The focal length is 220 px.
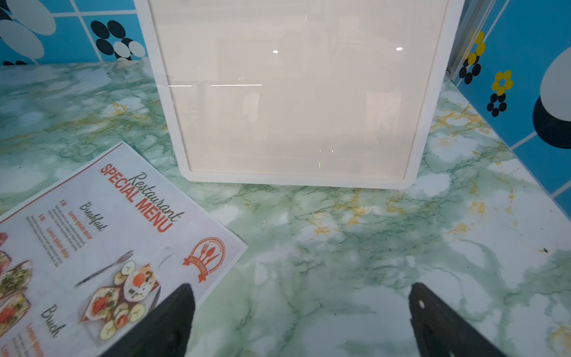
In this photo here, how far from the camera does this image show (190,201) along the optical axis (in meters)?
0.216

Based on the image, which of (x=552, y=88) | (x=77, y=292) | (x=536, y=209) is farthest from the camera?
(x=552, y=88)

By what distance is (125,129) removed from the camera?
27.9cm

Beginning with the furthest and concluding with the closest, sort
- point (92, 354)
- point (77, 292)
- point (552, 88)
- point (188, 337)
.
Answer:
point (552, 88) > point (77, 292) > point (92, 354) > point (188, 337)

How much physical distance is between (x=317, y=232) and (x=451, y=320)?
0.405 ft

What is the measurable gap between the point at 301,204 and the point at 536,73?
338 millimetres

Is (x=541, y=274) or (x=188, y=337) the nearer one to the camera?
(x=188, y=337)

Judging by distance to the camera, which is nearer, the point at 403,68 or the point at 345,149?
the point at 403,68

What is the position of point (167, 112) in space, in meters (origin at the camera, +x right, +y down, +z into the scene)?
(-0.104, -0.055, 0.199)

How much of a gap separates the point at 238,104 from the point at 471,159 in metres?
0.250

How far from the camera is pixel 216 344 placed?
0.500 feet

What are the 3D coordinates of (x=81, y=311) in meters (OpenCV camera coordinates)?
(-0.143, 0.087, 0.168)

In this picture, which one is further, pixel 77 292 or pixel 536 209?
pixel 536 209

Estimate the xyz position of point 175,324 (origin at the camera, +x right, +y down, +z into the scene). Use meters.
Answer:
(-0.041, 0.050, 0.087)

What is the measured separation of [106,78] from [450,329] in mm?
470

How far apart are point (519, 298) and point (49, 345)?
0.324 metres

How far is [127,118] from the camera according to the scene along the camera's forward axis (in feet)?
0.955

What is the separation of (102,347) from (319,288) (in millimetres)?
147

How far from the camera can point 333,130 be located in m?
0.193

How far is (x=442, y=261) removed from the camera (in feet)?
0.574

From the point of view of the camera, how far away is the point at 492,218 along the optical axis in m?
0.194

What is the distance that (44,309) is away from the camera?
0.170 m

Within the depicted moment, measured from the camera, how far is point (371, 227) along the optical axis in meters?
0.194
